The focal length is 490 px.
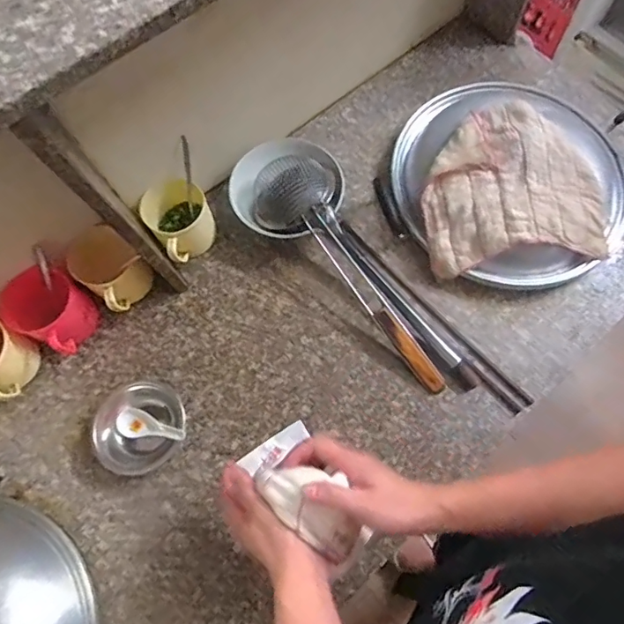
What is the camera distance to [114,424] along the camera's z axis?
29.43 inches

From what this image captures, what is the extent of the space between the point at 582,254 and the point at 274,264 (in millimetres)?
485

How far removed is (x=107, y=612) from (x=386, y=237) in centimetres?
66.2

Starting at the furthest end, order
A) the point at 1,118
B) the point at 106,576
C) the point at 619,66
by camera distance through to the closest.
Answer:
the point at 619,66 > the point at 106,576 > the point at 1,118

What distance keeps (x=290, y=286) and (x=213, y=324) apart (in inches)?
5.36

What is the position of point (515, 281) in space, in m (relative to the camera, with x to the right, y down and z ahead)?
(0.321, -0.048, 0.763)

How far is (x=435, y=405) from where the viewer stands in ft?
2.415

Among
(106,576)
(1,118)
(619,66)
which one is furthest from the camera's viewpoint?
(619,66)

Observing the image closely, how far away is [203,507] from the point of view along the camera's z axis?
2.325 ft

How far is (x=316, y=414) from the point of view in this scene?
739mm

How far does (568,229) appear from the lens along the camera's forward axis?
73.0 centimetres

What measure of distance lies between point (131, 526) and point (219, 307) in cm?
33.3

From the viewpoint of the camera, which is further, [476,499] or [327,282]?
[327,282]

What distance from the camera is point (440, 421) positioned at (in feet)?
2.389

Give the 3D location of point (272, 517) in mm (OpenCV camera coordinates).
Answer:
(-38, 206, 504)

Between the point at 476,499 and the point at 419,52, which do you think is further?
the point at 419,52

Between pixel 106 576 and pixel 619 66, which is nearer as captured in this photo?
pixel 106 576

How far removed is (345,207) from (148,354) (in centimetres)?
40.0

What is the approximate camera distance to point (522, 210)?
72.2 centimetres

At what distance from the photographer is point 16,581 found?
635 millimetres

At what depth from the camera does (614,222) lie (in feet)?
2.532

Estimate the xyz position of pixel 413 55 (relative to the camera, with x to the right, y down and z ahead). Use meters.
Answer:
(0.201, -0.505, 0.953)

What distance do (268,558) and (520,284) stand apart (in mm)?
542
